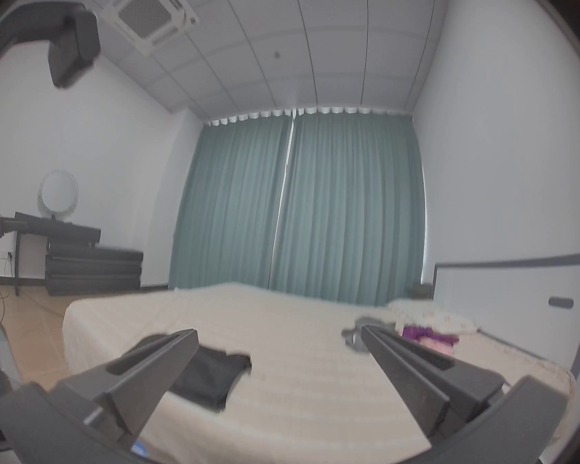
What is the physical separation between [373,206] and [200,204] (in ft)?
7.47

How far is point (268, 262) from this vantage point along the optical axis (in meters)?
2.04

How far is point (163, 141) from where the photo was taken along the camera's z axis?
2.23m

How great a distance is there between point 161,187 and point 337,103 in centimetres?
269.7

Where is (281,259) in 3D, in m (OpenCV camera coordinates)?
(-0.097, 0.314, 2.010)

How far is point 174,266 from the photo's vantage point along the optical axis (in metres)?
2.31

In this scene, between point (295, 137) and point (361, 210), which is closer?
point (361, 210)

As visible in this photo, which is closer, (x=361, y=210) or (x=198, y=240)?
(x=361, y=210)

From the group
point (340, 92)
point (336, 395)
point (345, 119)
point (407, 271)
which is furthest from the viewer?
point (345, 119)

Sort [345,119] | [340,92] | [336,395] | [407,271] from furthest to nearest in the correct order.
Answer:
[345,119] → [340,92] → [407,271] → [336,395]

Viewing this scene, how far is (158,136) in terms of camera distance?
2218 millimetres

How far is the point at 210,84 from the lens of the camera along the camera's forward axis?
1.88 meters

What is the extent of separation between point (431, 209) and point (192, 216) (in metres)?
3.02

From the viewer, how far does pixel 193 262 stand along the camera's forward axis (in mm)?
2255

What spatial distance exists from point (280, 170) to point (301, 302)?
1599 mm

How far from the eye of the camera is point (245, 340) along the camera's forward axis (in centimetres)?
59.5

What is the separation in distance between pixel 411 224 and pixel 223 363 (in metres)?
2.12

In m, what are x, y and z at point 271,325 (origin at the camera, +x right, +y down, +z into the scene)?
(-0.086, 0.450, 0.799)

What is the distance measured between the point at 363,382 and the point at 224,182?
2538mm

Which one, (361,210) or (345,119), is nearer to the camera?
(361,210)

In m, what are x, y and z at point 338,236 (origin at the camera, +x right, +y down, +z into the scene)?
(0.526, 0.048, 1.931)

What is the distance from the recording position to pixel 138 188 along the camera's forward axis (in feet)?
6.68

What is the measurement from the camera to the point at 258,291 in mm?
1586
